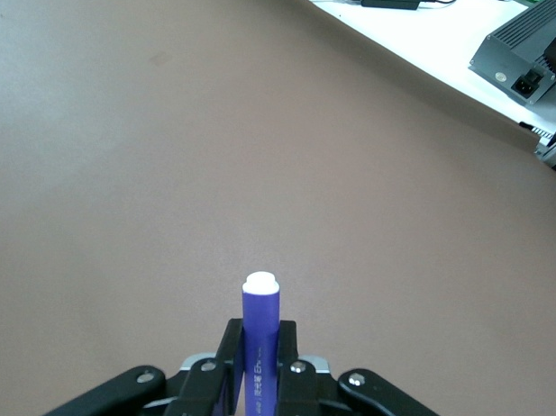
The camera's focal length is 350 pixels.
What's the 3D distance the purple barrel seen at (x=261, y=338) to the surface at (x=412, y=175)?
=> 13.8 in.
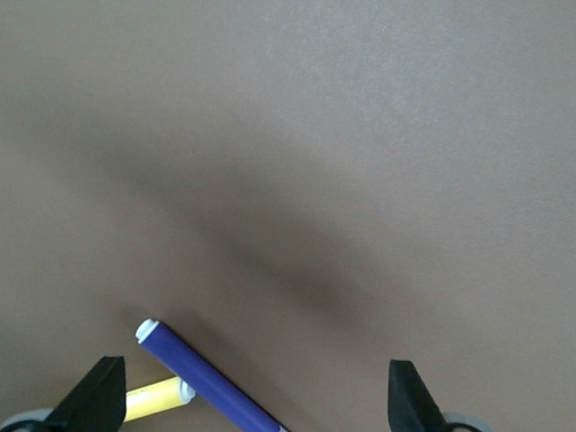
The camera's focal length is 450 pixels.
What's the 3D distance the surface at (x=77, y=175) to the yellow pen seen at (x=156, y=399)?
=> 5.2 in.
